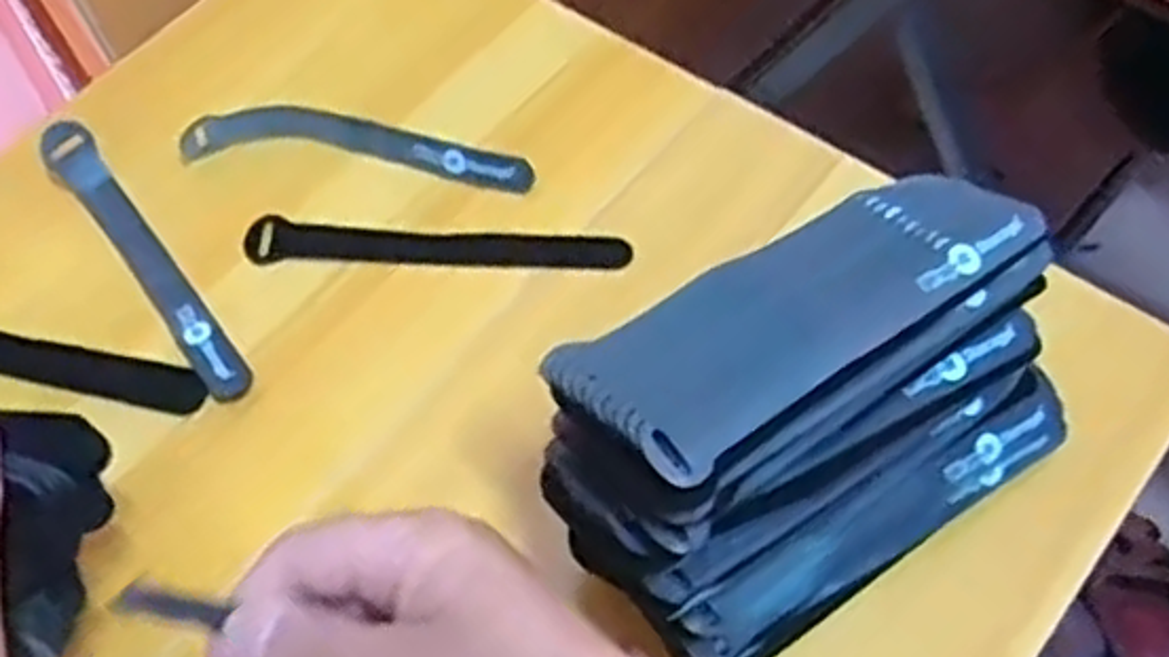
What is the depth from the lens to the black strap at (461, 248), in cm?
62.1
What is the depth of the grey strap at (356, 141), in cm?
64.5
